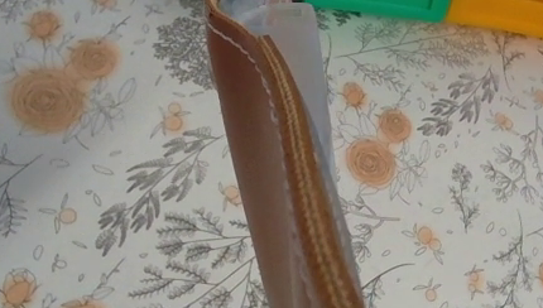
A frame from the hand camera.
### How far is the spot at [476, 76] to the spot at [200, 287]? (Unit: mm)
296

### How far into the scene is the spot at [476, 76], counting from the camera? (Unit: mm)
462

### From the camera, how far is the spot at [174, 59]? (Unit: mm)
390

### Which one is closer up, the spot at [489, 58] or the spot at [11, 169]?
spot at [11, 169]

